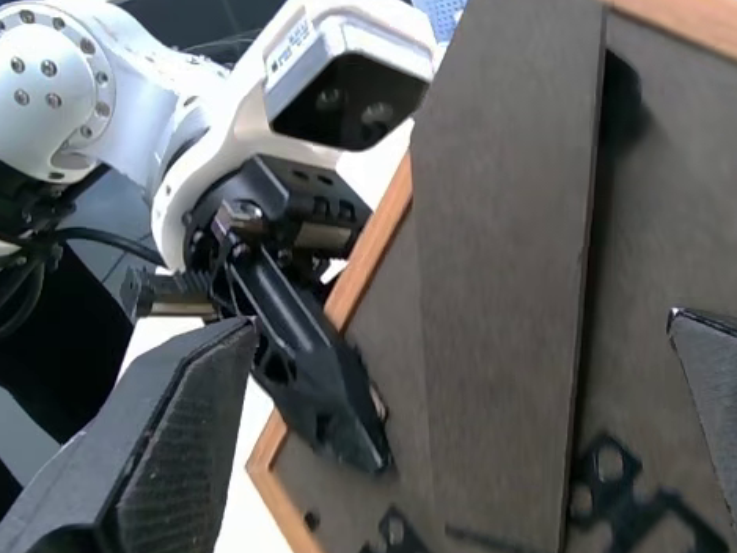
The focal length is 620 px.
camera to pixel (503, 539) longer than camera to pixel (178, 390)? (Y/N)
Y

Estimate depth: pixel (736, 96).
Roughly 4.2 inches

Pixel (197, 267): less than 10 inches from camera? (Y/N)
Y

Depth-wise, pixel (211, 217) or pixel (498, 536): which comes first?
Pixel (498, 536)

